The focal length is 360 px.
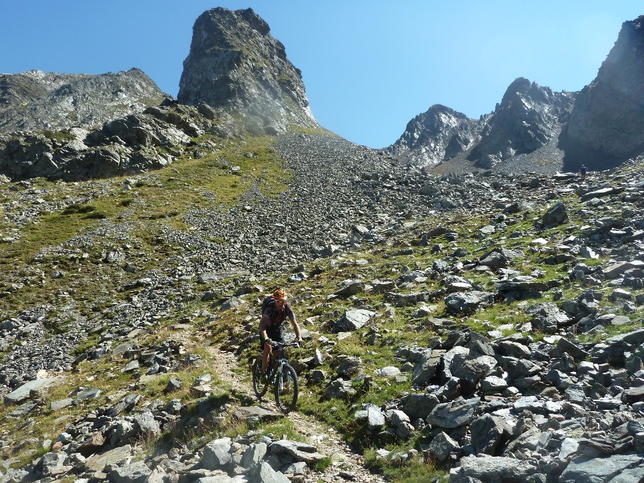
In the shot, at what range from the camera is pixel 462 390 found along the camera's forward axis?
8.38 m

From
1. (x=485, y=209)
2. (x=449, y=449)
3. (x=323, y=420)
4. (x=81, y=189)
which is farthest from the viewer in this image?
(x=81, y=189)

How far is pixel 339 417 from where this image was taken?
9166mm

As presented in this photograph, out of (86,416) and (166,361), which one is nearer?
(86,416)

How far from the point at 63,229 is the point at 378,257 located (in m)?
27.9

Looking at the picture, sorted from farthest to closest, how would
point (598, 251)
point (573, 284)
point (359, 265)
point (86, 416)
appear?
1. point (359, 265)
2. point (598, 251)
3. point (573, 284)
4. point (86, 416)

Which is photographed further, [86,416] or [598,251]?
[598,251]

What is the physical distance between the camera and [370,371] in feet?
35.7

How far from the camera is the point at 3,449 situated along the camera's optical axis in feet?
33.7

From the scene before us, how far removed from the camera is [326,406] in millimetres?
9691

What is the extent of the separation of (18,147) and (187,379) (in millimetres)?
58022

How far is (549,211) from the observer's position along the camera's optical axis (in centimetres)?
2413

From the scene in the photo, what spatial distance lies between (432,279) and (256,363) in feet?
35.3

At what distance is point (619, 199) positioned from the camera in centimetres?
2478

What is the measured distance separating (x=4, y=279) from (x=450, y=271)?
28.1m

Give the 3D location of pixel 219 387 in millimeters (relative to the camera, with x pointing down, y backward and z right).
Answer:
(4656, -11650, -3283)

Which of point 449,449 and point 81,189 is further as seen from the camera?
point 81,189

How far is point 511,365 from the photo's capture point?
8.60m

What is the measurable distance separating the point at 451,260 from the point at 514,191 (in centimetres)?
2586

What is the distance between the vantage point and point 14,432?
11.3 meters

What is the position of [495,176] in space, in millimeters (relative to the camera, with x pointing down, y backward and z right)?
(-9925, -55165, 26258)

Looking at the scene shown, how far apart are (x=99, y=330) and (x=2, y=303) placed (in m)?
7.16

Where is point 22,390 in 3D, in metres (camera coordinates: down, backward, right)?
(5.80, -14.22, -11.69)
